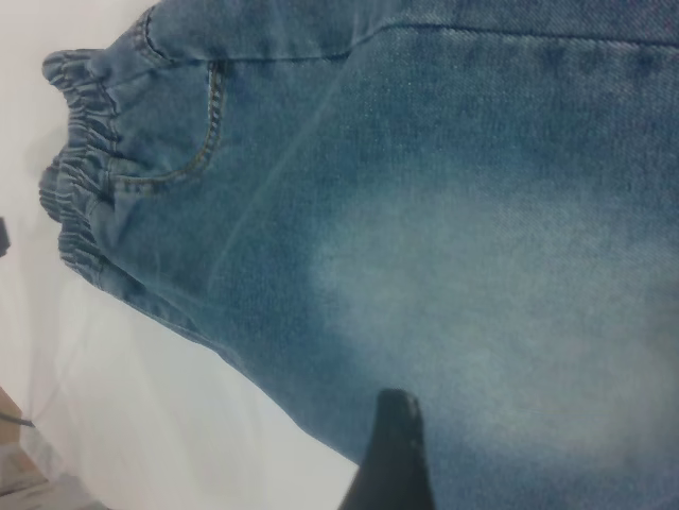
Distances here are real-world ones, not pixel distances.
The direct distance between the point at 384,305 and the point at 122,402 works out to 30.8cm.
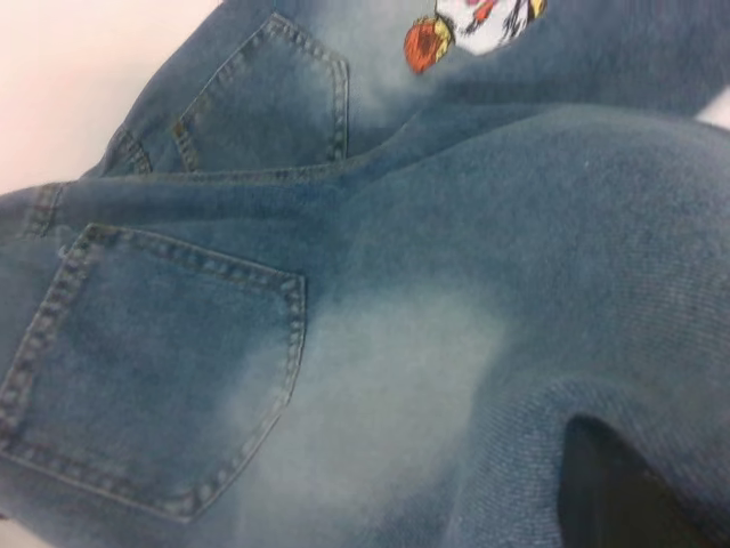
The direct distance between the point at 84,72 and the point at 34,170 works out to 10.1cm.
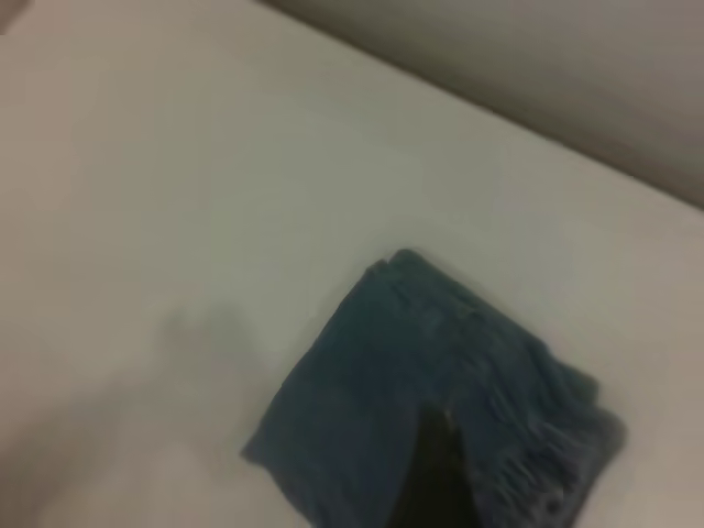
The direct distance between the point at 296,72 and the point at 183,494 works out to 45.2cm.
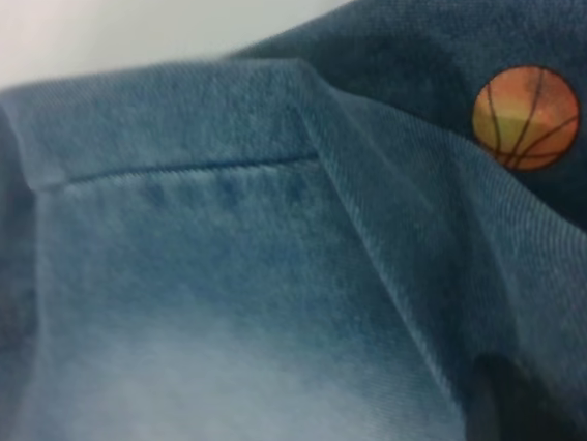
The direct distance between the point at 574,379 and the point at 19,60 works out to 33.6cm.
